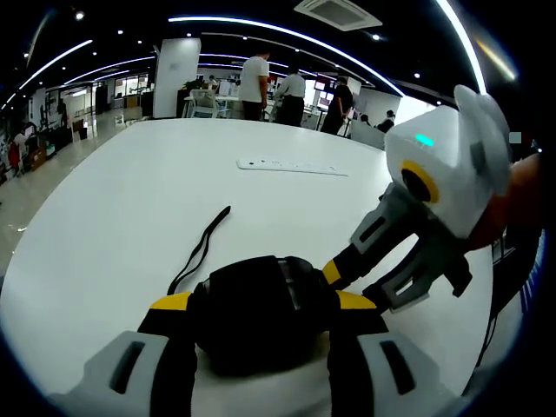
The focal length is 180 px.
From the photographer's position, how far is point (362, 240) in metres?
0.139

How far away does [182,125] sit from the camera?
0.611 m

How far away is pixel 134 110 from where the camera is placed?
360.9 centimetres

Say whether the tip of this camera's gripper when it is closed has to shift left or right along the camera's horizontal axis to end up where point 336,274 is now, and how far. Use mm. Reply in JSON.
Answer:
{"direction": "right", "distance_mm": 52}

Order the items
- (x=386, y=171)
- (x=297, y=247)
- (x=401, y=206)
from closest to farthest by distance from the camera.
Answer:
1. (x=401, y=206)
2. (x=297, y=247)
3. (x=386, y=171)

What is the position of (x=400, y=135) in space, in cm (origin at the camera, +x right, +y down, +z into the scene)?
(6.4, -3.8, 6.8)

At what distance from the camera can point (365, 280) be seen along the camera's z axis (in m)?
0.190

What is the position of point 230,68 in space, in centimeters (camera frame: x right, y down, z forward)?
(-143.9, -528.1, 510.8)

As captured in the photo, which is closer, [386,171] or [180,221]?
[180,221]

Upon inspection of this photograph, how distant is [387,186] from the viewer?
493 mm

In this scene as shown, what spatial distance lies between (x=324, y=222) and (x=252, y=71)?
2.692 metres

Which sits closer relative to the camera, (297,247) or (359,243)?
(359,243)

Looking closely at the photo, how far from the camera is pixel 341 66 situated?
400.4cm

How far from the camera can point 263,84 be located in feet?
6.926

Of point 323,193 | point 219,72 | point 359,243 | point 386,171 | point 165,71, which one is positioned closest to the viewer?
point 359,243

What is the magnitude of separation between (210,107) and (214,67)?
4.825 metres

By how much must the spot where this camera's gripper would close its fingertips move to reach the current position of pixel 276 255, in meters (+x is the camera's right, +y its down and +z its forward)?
(0.004, -0.009, 0.085)

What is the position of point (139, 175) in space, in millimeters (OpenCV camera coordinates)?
(-244, -67, 275)

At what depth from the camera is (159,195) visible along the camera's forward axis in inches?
9.60

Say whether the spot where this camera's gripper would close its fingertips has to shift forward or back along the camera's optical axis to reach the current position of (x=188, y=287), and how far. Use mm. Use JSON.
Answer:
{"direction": "forward", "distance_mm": 31}

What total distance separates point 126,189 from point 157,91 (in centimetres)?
537.4

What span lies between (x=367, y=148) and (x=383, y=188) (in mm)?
752

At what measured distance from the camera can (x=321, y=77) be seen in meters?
2.847

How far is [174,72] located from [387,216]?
18.733ft

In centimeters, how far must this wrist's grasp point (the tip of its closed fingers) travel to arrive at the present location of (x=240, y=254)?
8.4

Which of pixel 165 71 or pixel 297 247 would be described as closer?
pixel 297 247

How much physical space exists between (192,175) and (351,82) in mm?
7264
